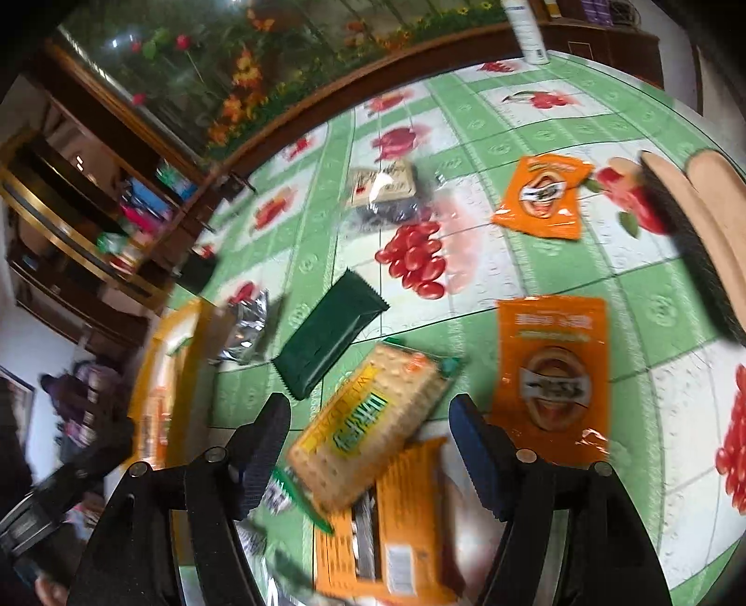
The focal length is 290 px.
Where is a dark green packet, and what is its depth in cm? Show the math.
Pixel: (327, 340)
Endpoints: (283, 382), (370, 285)
Span in pixels = √((370 - 283)² + (382 - 285)²) = 130 px
Physical span ≈ 9.8 cm
Depth = focal length · physical span / span in pixels = 290 · 9.8 / 130 = 21.9 cm
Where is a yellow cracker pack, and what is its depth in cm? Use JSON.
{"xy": [373, 424], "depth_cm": 12.6}
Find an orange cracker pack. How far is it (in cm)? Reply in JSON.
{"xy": [397, 527], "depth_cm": 11.0}
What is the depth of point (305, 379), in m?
0.20
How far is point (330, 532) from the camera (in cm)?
12.2
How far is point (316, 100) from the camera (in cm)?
89.7
